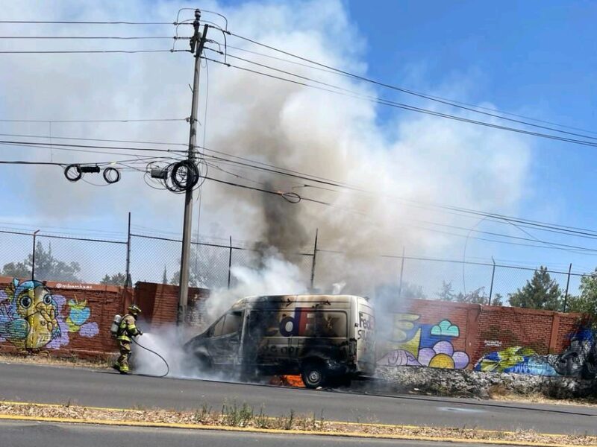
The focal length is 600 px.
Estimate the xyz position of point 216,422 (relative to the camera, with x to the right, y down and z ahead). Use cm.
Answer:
(-99, 240, 722)

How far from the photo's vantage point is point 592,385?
16688 mm

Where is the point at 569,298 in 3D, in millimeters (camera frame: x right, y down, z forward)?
(13145, 3644, 29031)

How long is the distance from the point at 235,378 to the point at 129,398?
5.15 metres

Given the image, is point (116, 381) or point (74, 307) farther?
point (74, 307)

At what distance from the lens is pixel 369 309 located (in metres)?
13.9

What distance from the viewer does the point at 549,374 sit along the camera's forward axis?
18.8 m

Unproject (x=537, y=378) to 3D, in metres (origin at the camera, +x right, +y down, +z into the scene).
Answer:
(6.56, 4.26, 16.38)

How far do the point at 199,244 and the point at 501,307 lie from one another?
9.65 m

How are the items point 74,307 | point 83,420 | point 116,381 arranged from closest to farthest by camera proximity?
point 83,420 < point 116,381 < point 74,307

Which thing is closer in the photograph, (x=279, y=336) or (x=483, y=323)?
(x=279, y=336)

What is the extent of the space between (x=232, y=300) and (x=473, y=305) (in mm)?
7665

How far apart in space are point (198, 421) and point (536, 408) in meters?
8.73

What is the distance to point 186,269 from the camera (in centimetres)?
1566

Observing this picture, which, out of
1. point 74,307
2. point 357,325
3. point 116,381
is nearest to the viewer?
point 116,381

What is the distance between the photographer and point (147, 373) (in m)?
14.3

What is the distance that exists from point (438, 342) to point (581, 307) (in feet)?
20.4

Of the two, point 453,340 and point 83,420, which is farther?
point 453,340

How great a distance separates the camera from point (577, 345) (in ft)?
62.7

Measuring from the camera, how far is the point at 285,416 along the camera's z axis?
27.0 ft

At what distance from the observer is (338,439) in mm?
6953

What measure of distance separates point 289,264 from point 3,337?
8.44 metres

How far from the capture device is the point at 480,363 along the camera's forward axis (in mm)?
18797
